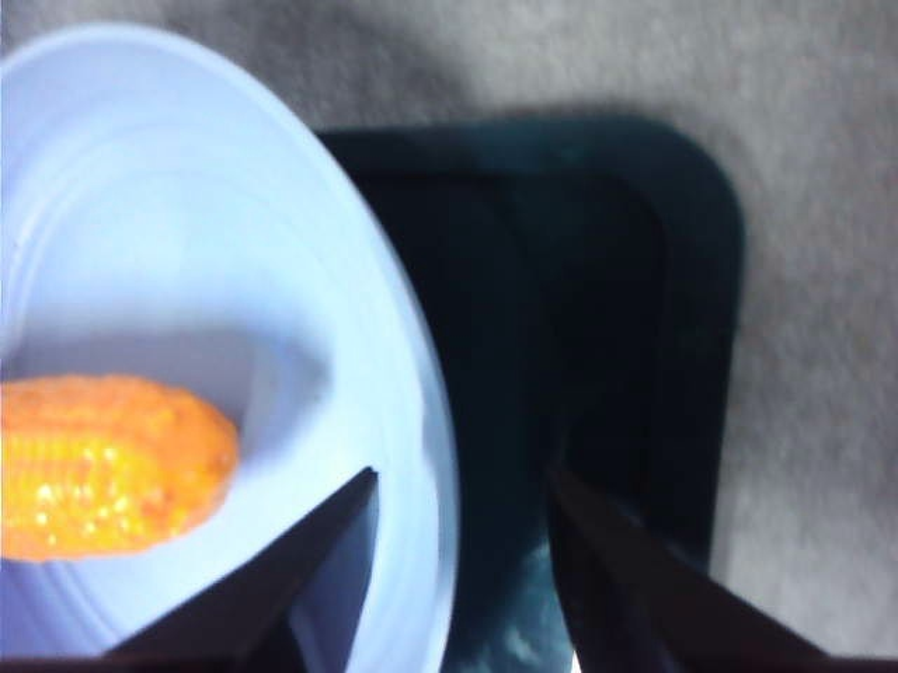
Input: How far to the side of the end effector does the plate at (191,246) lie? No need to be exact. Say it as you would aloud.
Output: Left by seven centimetres
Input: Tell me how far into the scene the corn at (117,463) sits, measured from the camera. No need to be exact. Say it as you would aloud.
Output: Fourteen centimetres
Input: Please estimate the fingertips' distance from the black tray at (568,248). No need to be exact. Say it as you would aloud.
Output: Five centimetres
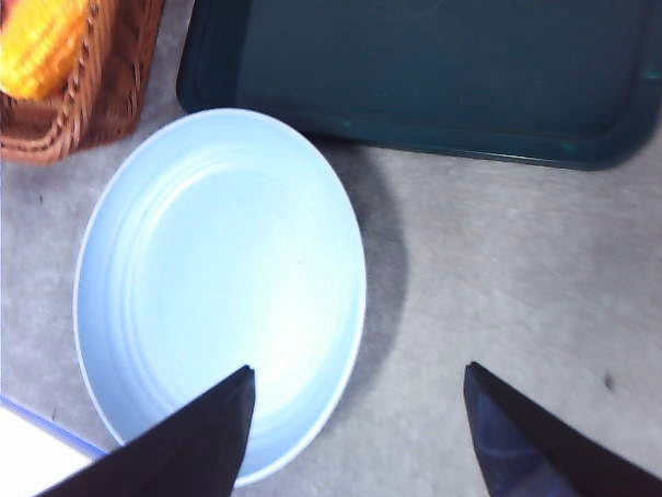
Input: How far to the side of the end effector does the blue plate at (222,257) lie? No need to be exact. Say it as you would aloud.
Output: Left by eight centimetres
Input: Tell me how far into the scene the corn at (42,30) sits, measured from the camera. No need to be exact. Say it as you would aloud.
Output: Twenty-nine centimetres
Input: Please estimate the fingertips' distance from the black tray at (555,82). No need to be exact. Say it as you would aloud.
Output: Seventeen centimetres
